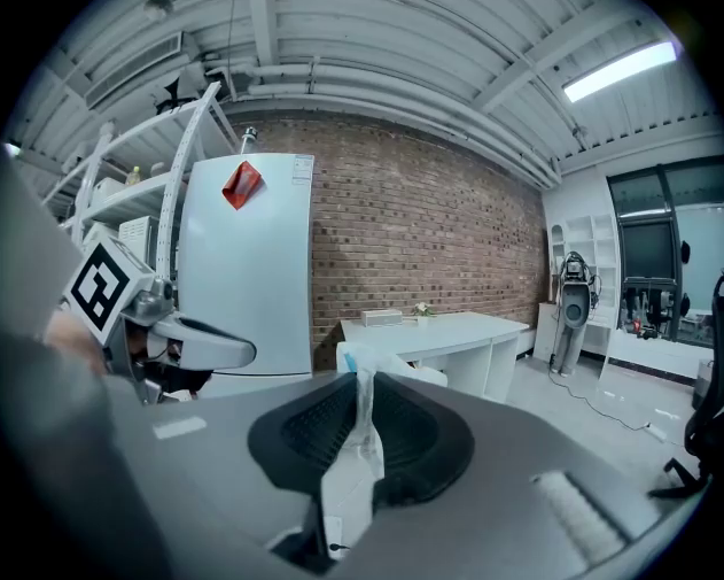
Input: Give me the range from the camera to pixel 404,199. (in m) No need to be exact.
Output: about 1.28 metres
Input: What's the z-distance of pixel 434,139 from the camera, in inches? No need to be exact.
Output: about 52 inches
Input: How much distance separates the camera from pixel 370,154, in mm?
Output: about 1192 millimetres
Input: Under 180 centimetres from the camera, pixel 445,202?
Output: yes
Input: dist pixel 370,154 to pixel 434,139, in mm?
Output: about 759 millimetres
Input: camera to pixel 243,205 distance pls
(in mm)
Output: about 505 millimetres
